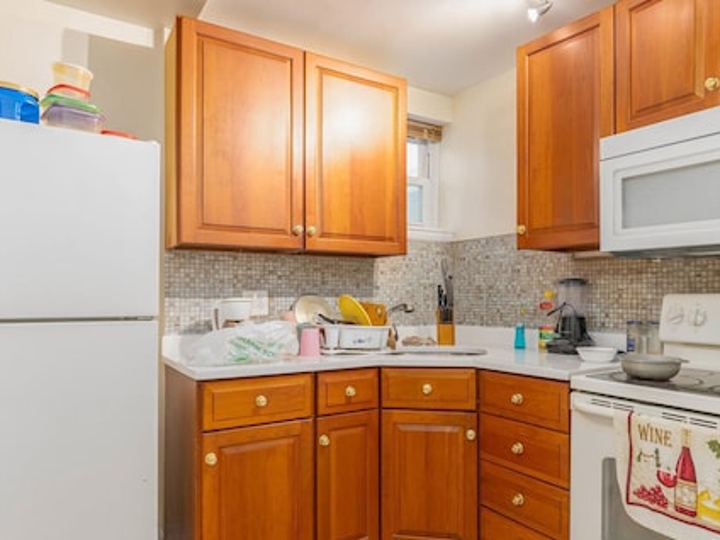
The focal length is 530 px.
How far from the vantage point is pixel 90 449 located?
1555 mm

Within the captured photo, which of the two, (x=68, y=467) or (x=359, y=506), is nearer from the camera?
(x=68, y=467)

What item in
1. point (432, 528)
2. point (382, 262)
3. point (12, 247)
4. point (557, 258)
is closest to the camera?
point (12, 247)

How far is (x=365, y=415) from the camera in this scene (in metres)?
2.08

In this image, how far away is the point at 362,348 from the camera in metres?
2.35

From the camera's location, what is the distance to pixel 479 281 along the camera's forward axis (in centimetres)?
289

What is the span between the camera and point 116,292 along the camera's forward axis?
1.60 m

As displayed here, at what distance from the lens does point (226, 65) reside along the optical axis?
2.23 metres

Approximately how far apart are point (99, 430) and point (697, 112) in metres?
2.06

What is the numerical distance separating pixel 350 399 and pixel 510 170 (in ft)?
4.90

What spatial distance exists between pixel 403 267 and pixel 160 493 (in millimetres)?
1624

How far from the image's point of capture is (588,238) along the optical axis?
2.00 m

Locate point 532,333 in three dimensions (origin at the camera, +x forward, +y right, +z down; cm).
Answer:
(253, 86, 32)

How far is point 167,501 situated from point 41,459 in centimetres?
84

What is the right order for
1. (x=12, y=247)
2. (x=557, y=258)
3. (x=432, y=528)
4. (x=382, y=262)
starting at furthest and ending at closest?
(x=382, y=262)
(x=557, y=258)
(x=432, y=528)
(x=12, y=247)

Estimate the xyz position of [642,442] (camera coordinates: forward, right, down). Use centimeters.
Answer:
(137, 78, 47)

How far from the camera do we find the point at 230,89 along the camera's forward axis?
88.0 inches

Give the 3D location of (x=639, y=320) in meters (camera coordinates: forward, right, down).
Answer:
(2.08, 1.15, 0.21)

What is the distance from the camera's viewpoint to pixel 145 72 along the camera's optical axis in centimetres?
244

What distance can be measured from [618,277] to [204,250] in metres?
1.82

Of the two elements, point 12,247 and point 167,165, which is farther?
point 167,165

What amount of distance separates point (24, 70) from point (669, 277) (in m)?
2.67
